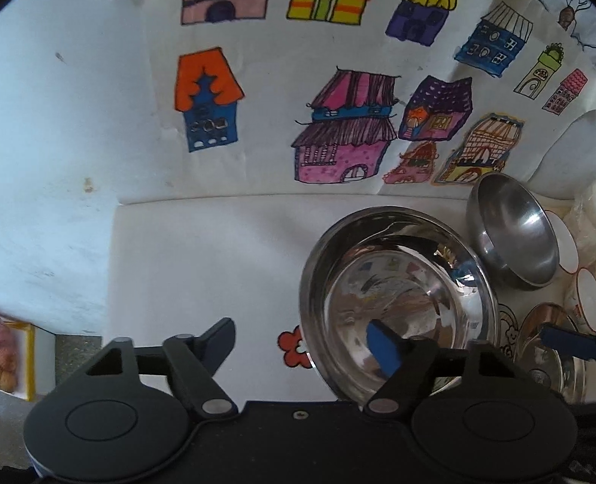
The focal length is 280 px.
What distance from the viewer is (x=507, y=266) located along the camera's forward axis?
187mm

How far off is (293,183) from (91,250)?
0.263 metres

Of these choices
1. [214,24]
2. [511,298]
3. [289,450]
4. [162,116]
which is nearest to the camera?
[289,450]

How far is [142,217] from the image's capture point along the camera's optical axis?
22.3cm

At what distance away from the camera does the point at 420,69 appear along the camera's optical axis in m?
0.152

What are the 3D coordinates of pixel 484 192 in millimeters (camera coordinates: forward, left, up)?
(228, -179, 50)

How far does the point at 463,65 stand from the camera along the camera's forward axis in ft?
0.478

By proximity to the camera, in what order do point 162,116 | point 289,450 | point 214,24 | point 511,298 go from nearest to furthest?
1. point 289,450
2. point 214,24
3. point 162,116
4. point 511,298

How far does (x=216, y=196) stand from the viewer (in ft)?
0.807

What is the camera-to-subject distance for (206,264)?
21.3 centimetres

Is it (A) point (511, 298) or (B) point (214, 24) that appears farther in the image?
(A) point (511, 298)

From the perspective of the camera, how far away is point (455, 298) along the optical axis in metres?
0.213

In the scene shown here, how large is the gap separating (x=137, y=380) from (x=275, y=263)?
0.535 feet

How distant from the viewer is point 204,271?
210 mm

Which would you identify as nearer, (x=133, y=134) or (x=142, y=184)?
(x=133, y=134)

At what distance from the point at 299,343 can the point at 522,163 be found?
306 mm

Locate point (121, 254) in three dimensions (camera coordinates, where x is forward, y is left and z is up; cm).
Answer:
(20.6, 14.9, -0.9)

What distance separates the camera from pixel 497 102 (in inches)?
6.79

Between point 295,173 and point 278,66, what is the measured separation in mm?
102

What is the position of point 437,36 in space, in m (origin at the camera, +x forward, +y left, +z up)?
(0.127, -0.087, 0.131)

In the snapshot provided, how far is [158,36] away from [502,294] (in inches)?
13.93

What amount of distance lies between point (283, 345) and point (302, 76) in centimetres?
18.1

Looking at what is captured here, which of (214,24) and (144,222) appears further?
(144,222)
